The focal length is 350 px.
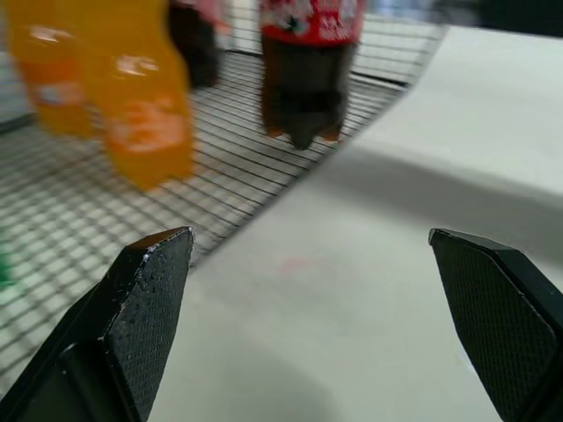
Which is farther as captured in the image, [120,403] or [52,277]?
[52,277]

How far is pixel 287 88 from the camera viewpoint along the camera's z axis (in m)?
0.204

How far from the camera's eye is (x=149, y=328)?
71mm

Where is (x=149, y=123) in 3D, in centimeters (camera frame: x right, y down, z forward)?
(-7.8, -5.3, 20.7)

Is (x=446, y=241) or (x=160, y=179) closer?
(x=446, y=241)

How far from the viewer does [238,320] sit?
16.2 centimetres

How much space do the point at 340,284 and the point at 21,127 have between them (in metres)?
0.318

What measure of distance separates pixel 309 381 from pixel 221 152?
0.190 m

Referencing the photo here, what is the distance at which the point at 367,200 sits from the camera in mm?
228

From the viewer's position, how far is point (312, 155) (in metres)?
0.273

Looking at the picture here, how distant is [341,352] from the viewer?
0.149 m

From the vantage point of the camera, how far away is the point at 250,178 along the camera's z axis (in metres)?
0.250

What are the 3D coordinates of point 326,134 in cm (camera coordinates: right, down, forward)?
(3.0, -5.2, 22.8)

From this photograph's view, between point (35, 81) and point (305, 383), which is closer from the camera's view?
point (305, 383)

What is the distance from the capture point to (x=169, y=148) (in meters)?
0.221

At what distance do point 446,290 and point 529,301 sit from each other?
0.108 ft

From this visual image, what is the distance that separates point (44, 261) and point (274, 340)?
137mm

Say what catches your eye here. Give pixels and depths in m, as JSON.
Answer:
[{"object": "held bottle", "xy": [308, 70], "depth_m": 0.192}]
